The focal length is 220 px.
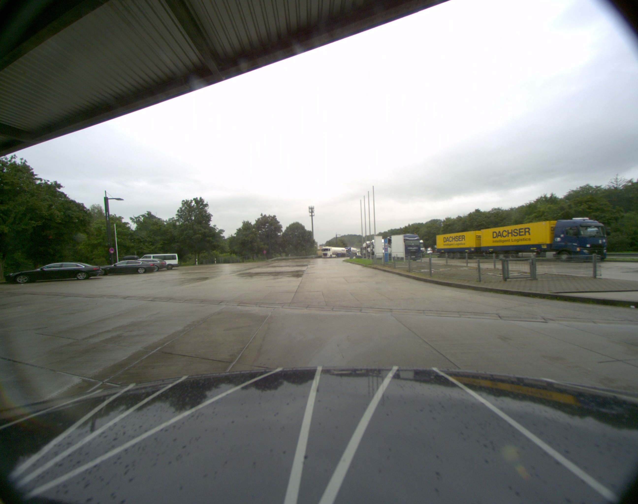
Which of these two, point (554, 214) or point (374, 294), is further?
point (554, 214)

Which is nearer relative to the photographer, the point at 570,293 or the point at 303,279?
the point at 570,293

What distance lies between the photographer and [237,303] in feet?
24.9

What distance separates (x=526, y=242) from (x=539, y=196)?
85.6 feet

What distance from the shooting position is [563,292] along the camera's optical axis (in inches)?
277

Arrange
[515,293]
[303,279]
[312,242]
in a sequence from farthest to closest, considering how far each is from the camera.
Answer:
[312,242] → [303,279] → [515,293]

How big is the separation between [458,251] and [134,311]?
127ft

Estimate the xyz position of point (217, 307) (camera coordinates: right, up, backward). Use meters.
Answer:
(-3.28, -1.70, -7.18)

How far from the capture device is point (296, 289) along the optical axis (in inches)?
390

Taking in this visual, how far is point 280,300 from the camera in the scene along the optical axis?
25.9ft

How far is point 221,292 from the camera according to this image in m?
9.90

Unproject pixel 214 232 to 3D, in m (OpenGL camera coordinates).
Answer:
(-20.33, 4.23, -43.15)

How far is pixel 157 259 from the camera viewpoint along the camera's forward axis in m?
25.5

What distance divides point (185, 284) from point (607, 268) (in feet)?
88.8

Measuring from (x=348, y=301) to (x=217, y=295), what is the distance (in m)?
5.40

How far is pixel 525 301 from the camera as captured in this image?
6.76 m

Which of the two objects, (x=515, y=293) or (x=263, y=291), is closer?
(x=515, y=293)

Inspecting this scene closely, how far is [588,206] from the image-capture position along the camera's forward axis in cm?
3387

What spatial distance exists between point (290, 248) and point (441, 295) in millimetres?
57407

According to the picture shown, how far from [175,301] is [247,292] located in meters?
2.65

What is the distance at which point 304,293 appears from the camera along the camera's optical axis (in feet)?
30.1

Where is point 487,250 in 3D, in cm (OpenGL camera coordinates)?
(2139, 51, -2861)

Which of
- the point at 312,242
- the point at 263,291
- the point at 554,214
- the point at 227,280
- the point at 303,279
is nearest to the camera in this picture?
the point at 263,291
